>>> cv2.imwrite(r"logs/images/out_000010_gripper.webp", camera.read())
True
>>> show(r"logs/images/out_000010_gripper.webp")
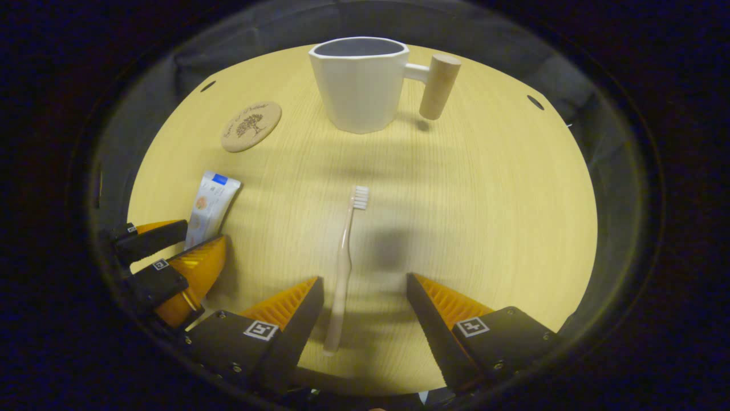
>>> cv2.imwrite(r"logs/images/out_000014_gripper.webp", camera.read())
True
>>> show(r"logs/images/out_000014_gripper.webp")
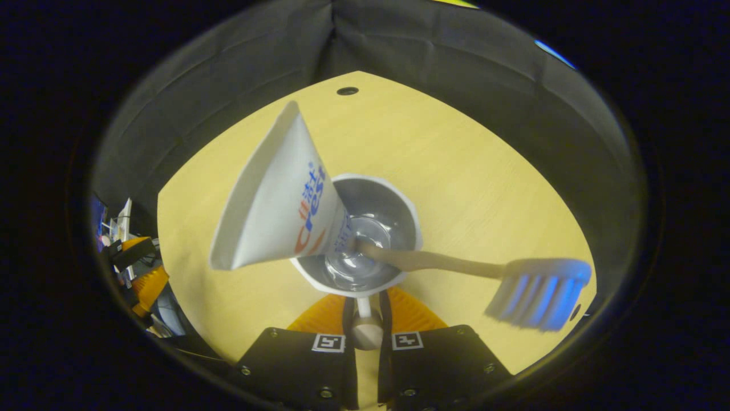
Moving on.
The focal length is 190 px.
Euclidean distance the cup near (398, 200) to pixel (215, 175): 358 mm.
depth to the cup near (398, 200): 121 mm.
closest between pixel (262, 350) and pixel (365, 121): Pixel (262, 350).
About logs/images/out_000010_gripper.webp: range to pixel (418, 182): 170 mm.
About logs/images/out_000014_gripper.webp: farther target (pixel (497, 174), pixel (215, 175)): Pixel (215, 175).
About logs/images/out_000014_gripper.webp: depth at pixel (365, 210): 159 mm.
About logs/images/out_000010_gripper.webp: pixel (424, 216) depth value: 166 mm.
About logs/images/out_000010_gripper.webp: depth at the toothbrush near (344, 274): 156 mm.
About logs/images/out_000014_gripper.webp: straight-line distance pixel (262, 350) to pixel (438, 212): 233 mm.
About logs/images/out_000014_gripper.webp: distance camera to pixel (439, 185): 235 mm.
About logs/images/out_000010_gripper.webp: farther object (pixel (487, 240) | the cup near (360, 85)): Pixel (487, 240).
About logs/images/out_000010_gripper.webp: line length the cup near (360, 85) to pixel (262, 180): 139 mm.
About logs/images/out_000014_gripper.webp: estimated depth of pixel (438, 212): 223 mm.
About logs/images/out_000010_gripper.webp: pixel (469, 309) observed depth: 92 mm.
